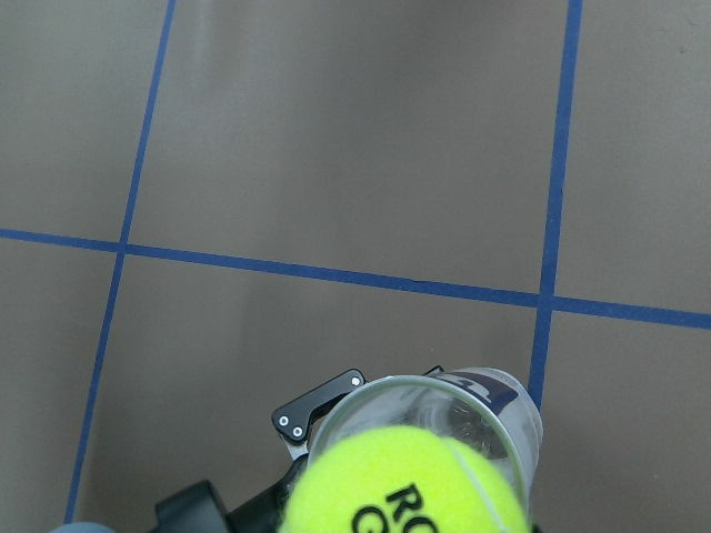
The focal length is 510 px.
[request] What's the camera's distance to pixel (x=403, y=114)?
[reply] 42.6 centimetres
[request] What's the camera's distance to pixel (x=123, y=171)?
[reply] 52.9 centimetres
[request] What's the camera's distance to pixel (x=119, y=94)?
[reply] 54.6 centimetres
